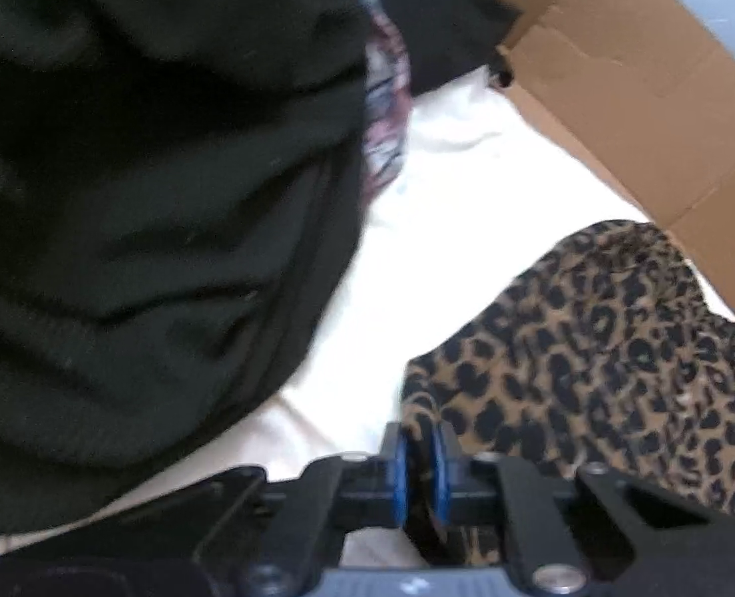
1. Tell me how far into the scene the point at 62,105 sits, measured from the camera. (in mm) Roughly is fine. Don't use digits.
one hundred fourteen millimetres
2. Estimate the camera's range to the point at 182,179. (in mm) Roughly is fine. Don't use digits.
one hundred fifty-one millimetres
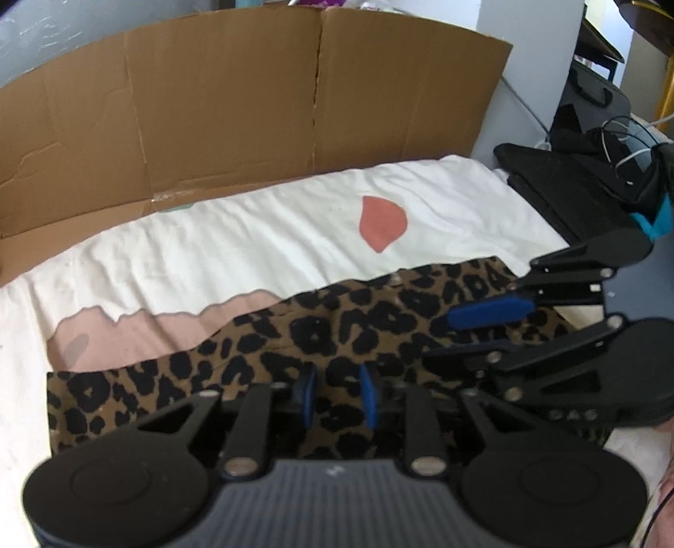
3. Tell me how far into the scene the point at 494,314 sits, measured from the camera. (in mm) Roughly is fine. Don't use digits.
one hundred eighty-one millimetres
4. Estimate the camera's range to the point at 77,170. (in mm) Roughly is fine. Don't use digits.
three hundred thirty-nine millimetres
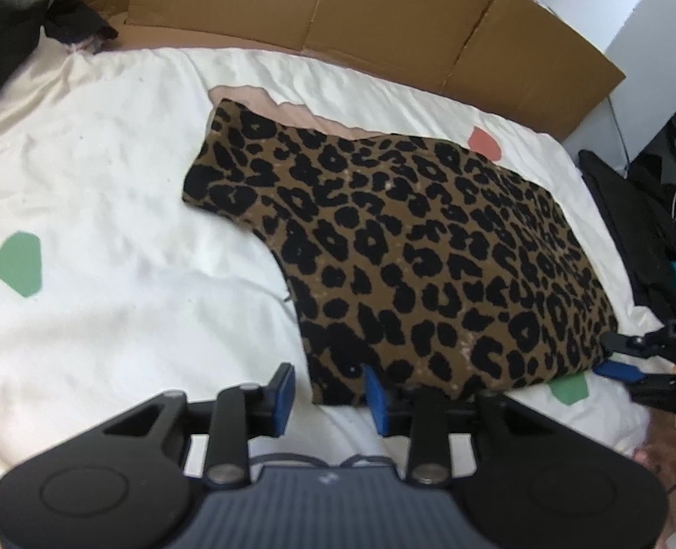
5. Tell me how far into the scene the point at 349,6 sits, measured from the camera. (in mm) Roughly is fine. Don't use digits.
four hundred six millimetres
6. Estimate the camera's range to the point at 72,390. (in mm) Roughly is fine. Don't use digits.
one hundred forty-one millimetres
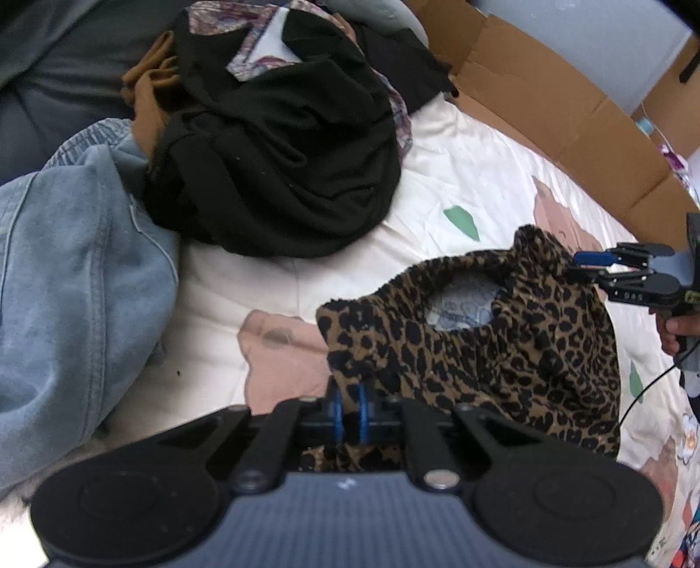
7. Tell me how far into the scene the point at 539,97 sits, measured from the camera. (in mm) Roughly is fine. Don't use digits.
five hundred seventy-five millimetres
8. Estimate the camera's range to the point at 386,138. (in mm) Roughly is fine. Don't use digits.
three hundred fifty-five millimetres
